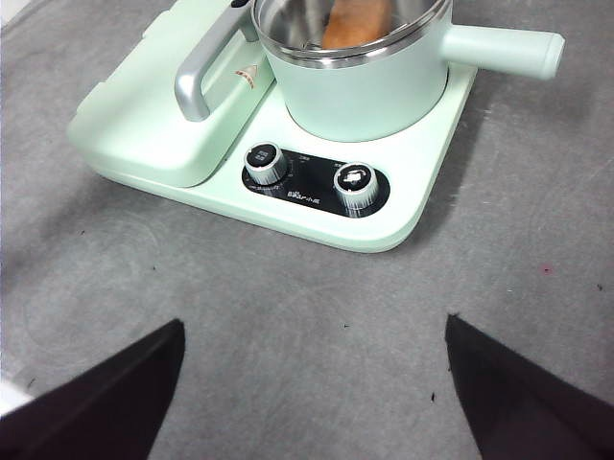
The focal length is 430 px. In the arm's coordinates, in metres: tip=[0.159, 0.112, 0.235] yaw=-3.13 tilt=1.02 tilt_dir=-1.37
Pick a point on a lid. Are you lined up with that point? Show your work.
Lid: at (308, 33)
Where the gripper would land, going straight down: (405, 452)
Offset right in the picture ~ -0.033 m
Offset up in the picture ~ 0.312 m
Picture right, in the arm's axes = (cos(yaw), sin(yaw)) = (cos(-3.13), sin(-3.13)) = (-1.000, -0.012)
Picture up, in the arm's axes = (-sin(yaw), cos(yaw)) = (0.012, -1.000)
Move = offset right * picture right + offset up * picture up = -0.033 * (-1.000, -0.012) + 0.312 * (0.012, -1.000) = (0.037, -0.312) m
New position = tip + move = (0.159, 0.112) + (0.037, -0.312) = (0.196, -0.200) m
Distance to move = sqrt(0.037**2 + (-0.312)**2) = 0.314 m
Lined up (within 0.02 m)? 0.314 >= 0.02, so no
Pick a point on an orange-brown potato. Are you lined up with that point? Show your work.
Orange-brown potato: at (359, 21)
Where the gripper would land, going straight down: (405, 452)
Offset right in the picture ~ 0.013 m, ignoring height (the point only appears left of the landing spot because of the viewpoint)
Offset up in the picture ~ 0.277 m
Picture right, in the arm's axes = (cos(yaw), sin(yaw)) = (cos(-3.13), sin(-3.13)) = (-1.000, -0.012)
Picture up, in the arm's axes = (-sin(yaw), cos(yaw)) = (0.012, -1.000)
Move = offset right * picture right + offset up * picture up = 0.013 * (-1.000, -0.012) + 0.277 * (0.012, -1.000) = (-0.010, -0.277) m
New position = tip + move = (0.159, 0.112) + (-0.010, -0.277) = (0.149, -0.165) m
Distance to move = sqrt((-0.010)**2 + (-0.277)**2) = 0.277 m
Lined up (within 0.02 m)? 0.277 >= 0.02, so no
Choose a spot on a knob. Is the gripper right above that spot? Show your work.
Knob: at (265, 158)
Where the gripper would land, going straight down: (405, 452)
Offset right in the picture ~ -0.082 m
Offset up in the picture ~ 0.211 m
Picture right, in the arm's axes = (cos(yaw), sin(yaw)) = (cos(-3.13), sin(-3.13)) = (-1.000, -0.012)
Picture up, in the arm's axes = (-sin(yaw), cos(yaw)) = (0.012, -1.000)
Move = offset right * picture right + offset up * picture up = -0.082 * (-1.000, -0.012) + 0.211 * (0.012, -1.000) = (0.085, -0.210) m
New position = tip + move = (0.159, 0.112) + (0.085, -0.210) = (0.244, -0.098) m
Distance to move = sqrt(0.085**2 + (-0.210)**2) = 0.227 m
Lined up (within 0.02 m)? 0.227 >= 0.02, so no
